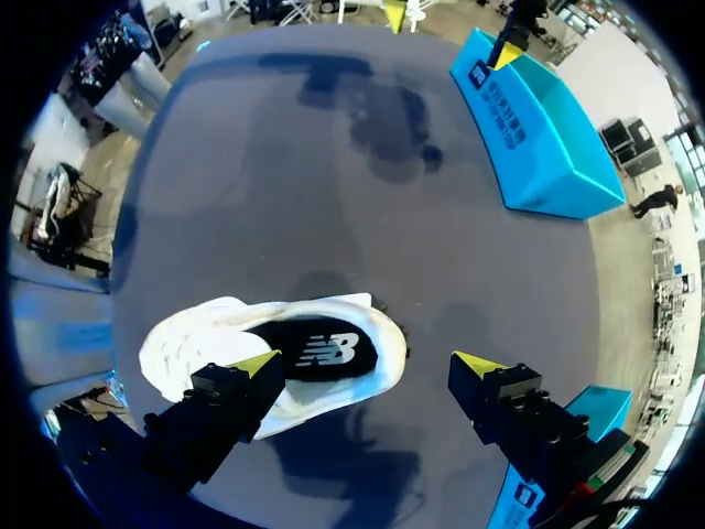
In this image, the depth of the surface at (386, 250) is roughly 0.267 metres.
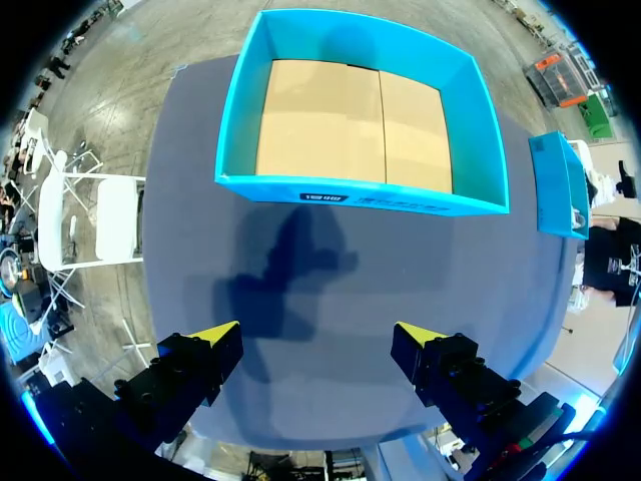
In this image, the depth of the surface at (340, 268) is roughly 0.337 metres.
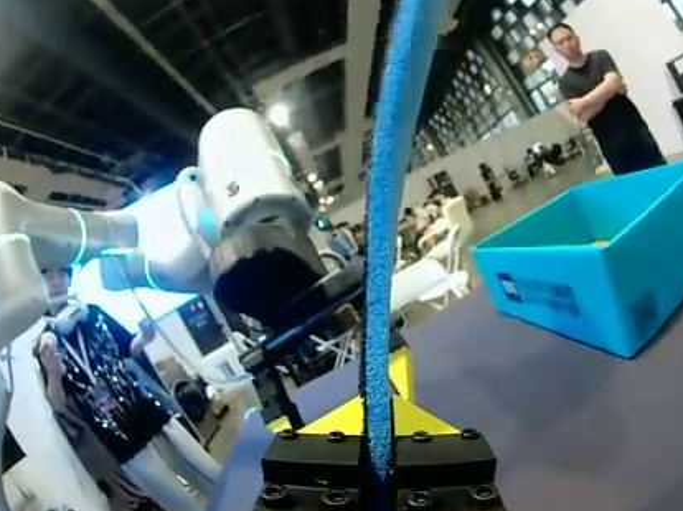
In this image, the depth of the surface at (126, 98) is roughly 4.483 metres.
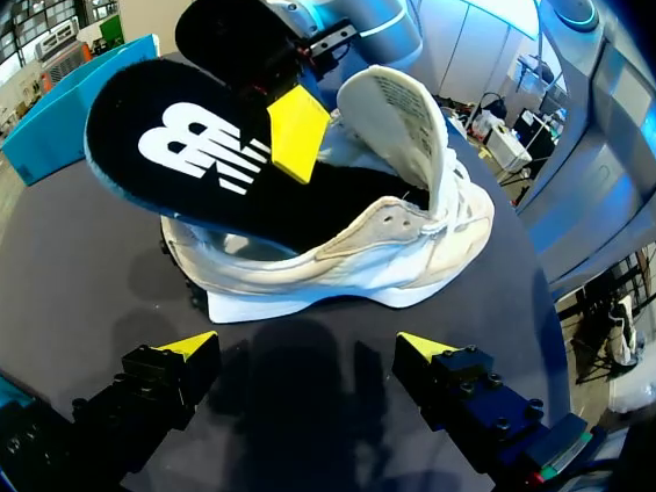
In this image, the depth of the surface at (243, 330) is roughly 0.179 metres.
